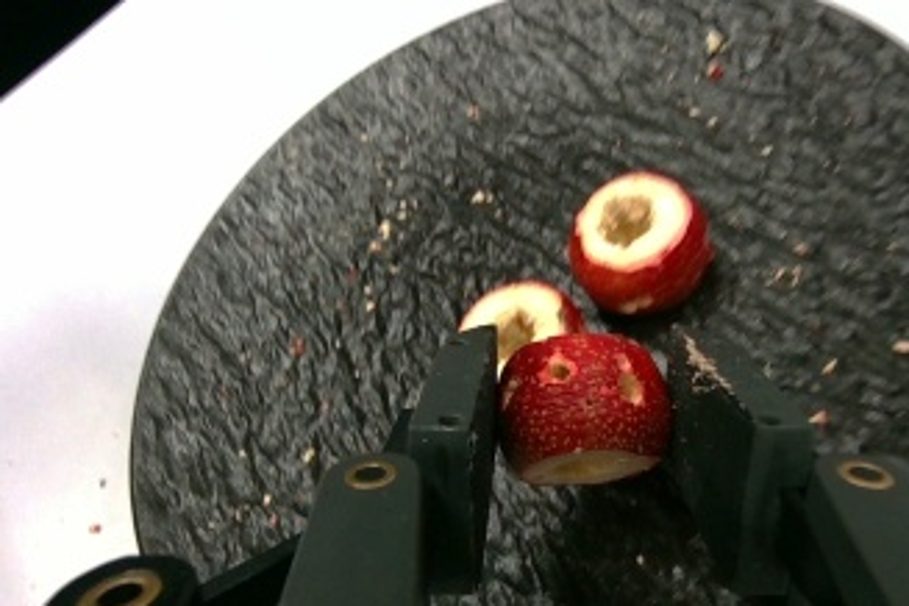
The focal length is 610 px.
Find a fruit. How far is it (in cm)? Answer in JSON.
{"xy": [585, 407], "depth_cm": 8.9}
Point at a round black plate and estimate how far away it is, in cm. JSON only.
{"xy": [410, 201], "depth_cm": 18.2}
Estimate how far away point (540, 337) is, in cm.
11.8
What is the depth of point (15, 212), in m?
0.298
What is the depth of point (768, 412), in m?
0.072
